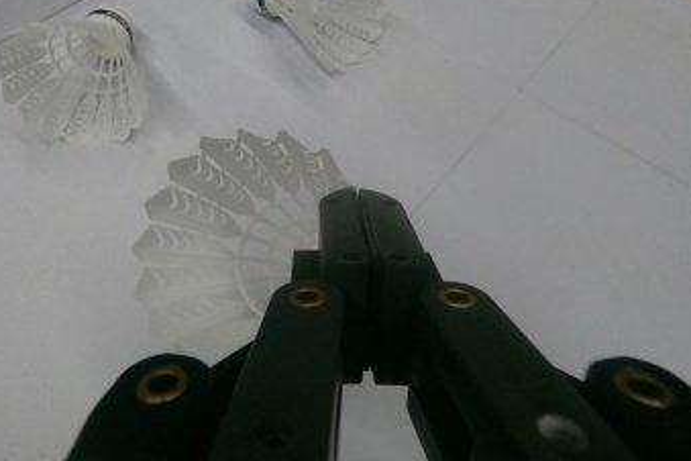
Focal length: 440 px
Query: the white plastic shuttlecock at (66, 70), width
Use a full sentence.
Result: The true width of the white plastic shuttlecock at (66, 70) is 6.5 cm.
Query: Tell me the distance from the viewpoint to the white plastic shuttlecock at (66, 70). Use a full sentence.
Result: From the viewpoint of this photo, the white plastic shuttlecock at (66, 70) is 22.8 cm away.
